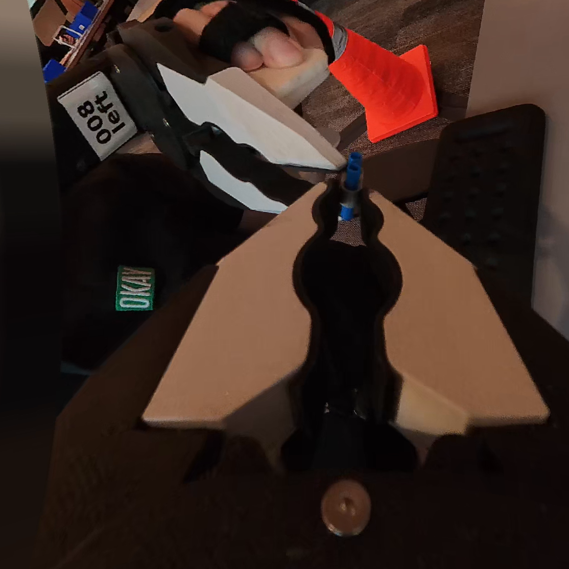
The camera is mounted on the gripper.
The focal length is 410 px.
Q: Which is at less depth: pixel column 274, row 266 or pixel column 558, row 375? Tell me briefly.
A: Closer: pixel column 558, row 375
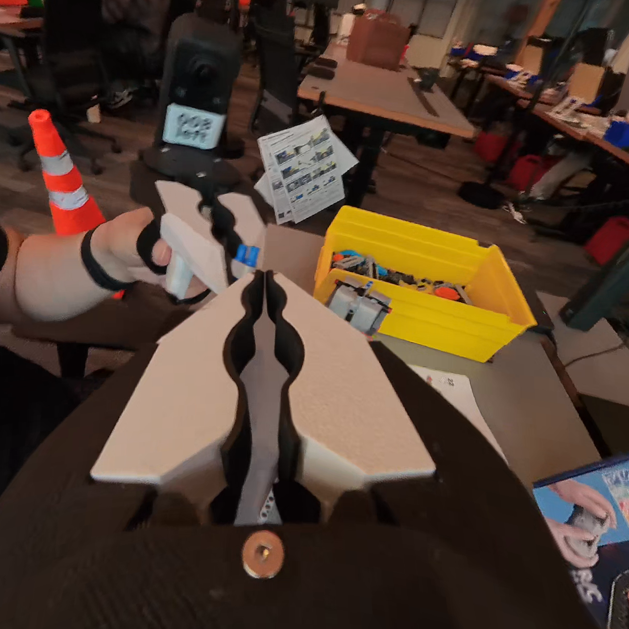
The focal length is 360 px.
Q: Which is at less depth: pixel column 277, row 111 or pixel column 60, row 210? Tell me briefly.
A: Closer: pixel column 60, row 210
